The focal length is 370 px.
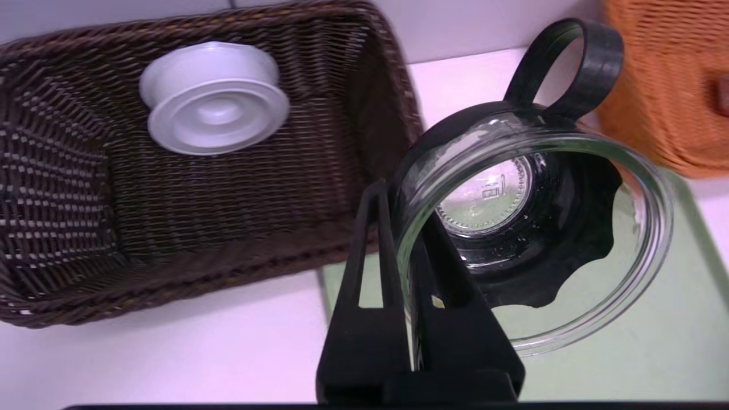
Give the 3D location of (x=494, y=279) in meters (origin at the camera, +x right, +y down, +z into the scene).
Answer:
(0.047, 0.026, 0.133)

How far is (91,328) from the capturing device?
31.1 centimetres

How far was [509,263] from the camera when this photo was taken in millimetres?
134

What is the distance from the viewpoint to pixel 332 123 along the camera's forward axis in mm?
366

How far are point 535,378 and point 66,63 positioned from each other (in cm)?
45.8

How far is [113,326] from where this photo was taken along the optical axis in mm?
313

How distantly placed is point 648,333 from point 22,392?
552 mm

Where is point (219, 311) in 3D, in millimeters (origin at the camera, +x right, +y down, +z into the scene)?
(-128, 91, 323)

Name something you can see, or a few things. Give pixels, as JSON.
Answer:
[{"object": "cup", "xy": [569, 238]}]

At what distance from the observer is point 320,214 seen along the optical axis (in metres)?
0.344

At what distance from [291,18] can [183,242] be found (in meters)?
0.210

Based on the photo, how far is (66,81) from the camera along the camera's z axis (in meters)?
0.276

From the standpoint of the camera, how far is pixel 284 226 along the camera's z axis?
1.110ft

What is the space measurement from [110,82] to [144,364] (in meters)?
0.234

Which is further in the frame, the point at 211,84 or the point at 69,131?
the point at 69,131

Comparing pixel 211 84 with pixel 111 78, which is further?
pixel 111 78

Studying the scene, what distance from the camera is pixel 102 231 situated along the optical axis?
0.301 m

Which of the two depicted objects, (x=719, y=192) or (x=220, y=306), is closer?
(x=220, y=306)
